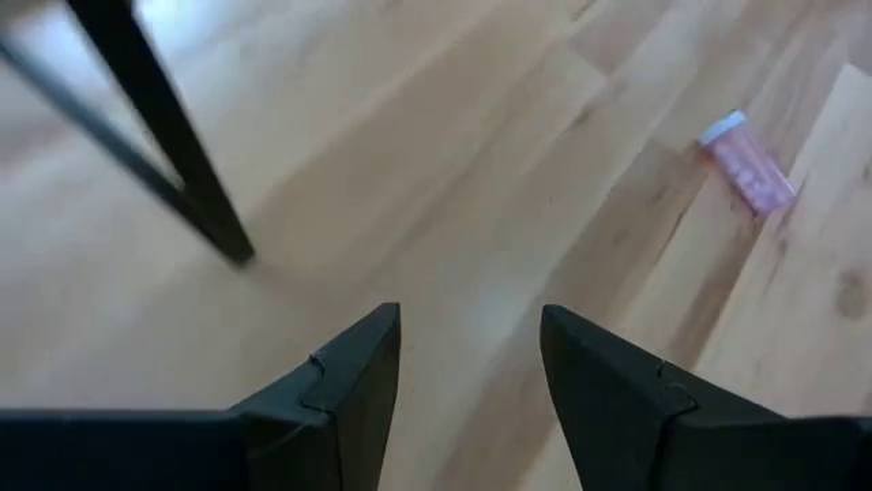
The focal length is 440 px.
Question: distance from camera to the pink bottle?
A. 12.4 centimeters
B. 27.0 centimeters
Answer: B.

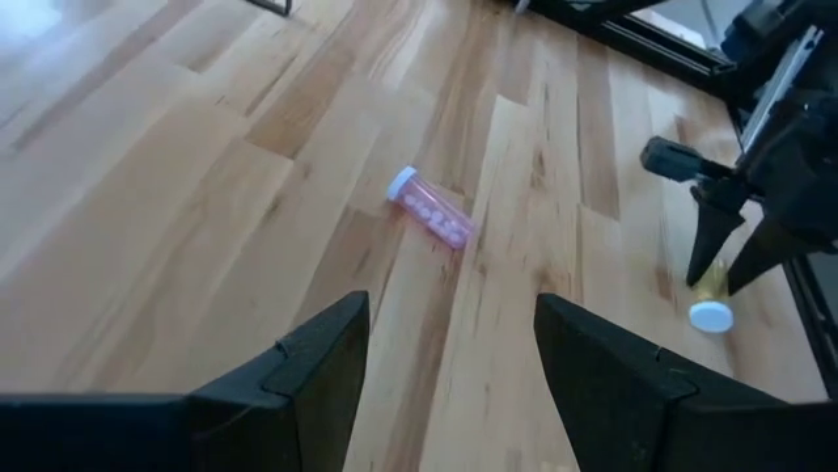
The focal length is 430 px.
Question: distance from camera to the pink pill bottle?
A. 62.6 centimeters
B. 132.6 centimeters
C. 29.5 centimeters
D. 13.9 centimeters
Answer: C.

